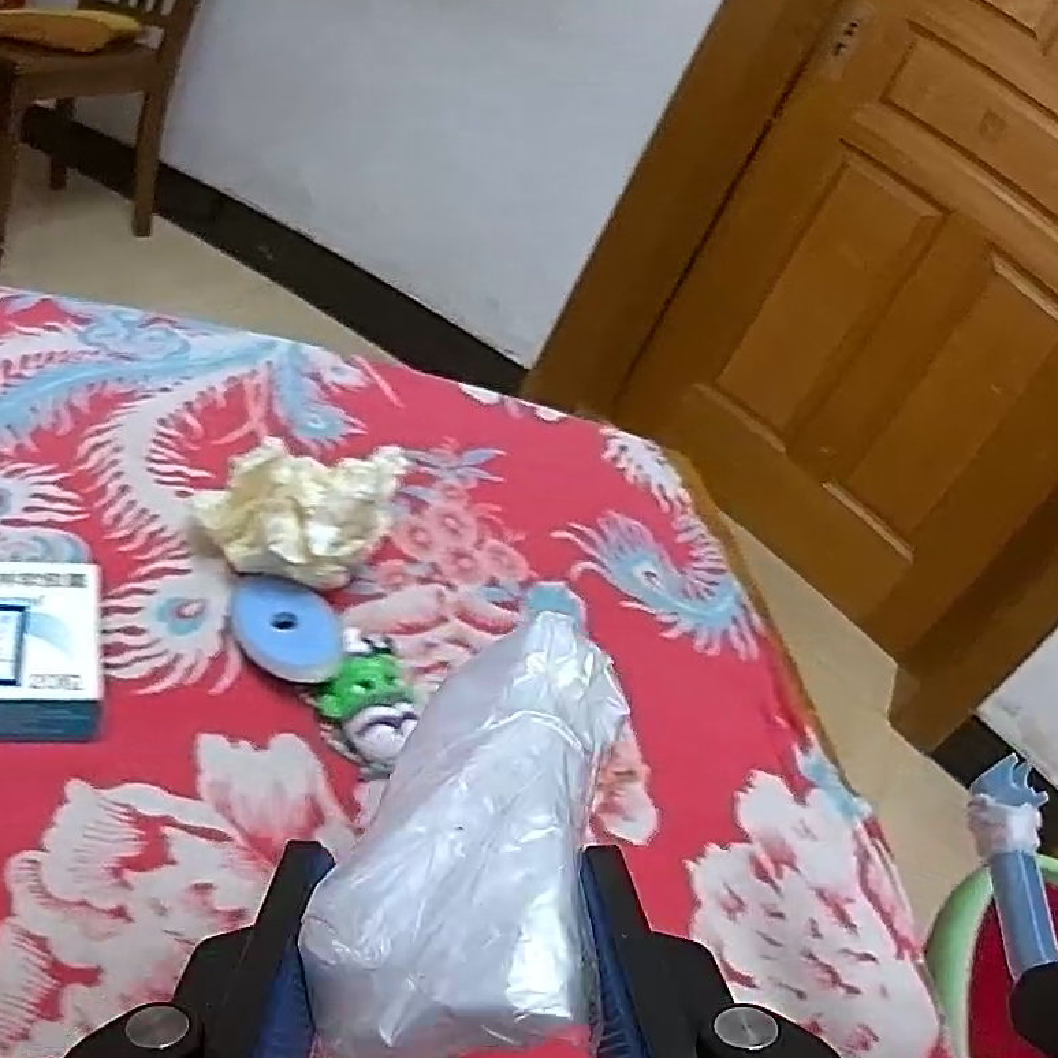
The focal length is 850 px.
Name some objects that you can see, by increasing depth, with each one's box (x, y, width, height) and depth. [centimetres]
green toy figure: [313, 632, 105, 146]; 23.5 cm
crumpled paper ball: [193, 437, 214, 154]; 23.9 cm
blue round disc: [232, 574, 111, 111]; 25.5 cm

